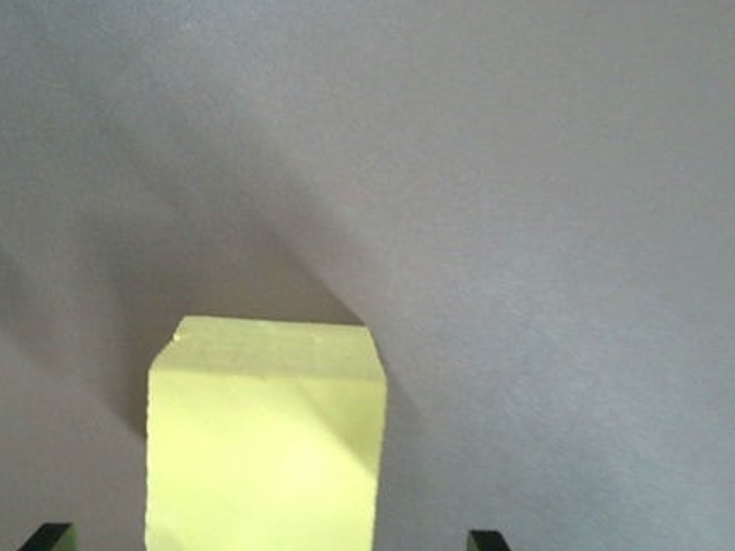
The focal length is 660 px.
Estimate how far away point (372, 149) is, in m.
0.21
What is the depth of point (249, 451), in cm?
17.4
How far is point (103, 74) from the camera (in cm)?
20.9
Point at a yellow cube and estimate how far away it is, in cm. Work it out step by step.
Pixel: (261, 447)
Edge pixels: (147, 440), (380, 454)
Size in the image = √((380 − 147)² + (454 − 440)²) = 233 px
Physical size ≈ 6.2 cm
Depth = focal length × physical size / size in the image = 660 × 6.2 / 233 = 17.6 cm
